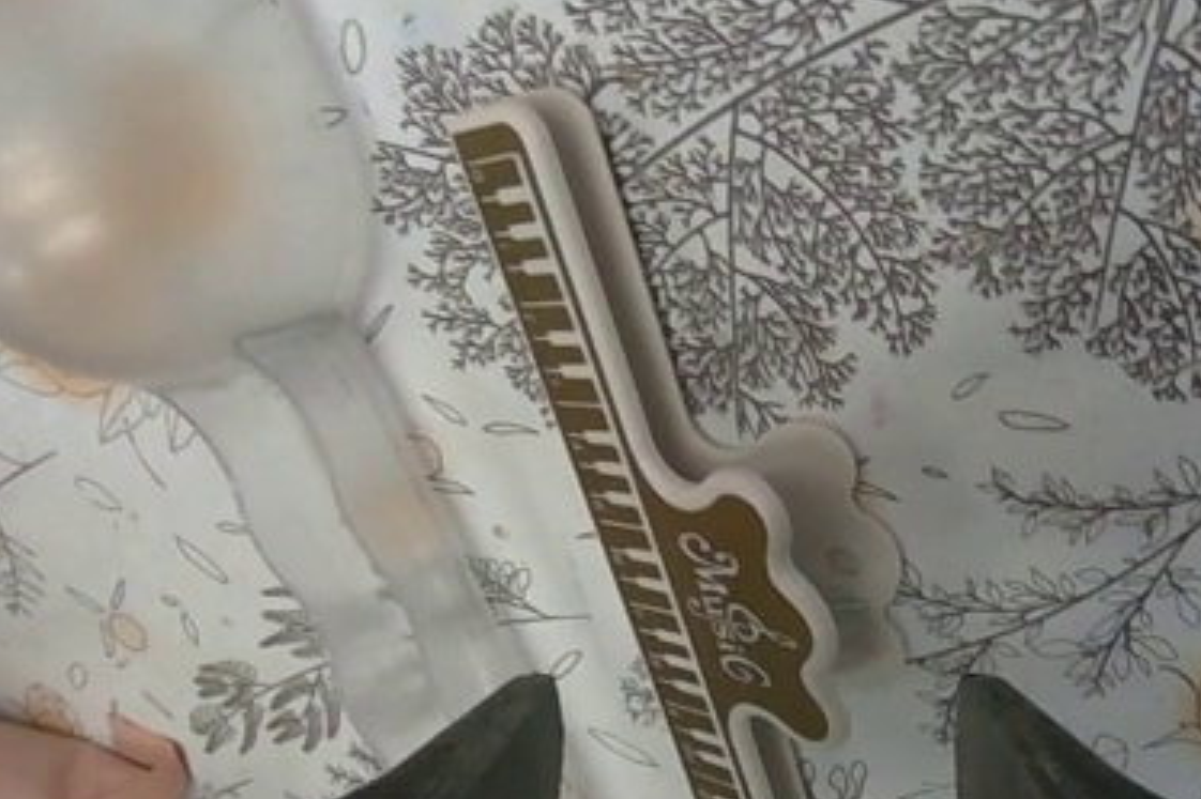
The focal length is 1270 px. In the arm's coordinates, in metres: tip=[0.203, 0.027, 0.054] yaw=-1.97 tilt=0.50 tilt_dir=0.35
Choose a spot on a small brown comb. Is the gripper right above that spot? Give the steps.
Small brown comb: at (672, 585)
Spot straight below the gripper: (832, 591)
Gap right in the image ≈ -0.027 m
Gap up in the image ≈ -0.009 m
Image right, in the arm's axes = (cos(yaw), sin(yaw)) = (cos(-1.97), sin(-1.97)) = (-0.389, -0.921)
Image up, in the arm's axes = (-sin(yaw), cos(yaw)) = (0.921, -0.389)
Move = gap right · image right + gap up · image up = -0.027 · (-0.389, -0.921) + (-0.009) · (0.921, -0.389) = (0.002, 0.028) m
Target = tip + move = (0.203, 0.027) + (0.002, 0.028) = (0.205, 0.055) m
Distance to move = √(0.002² + 0.028²) = 0.028 m
Lined up (within 0.02 m)? 0.028 ≥ 0.02, so no
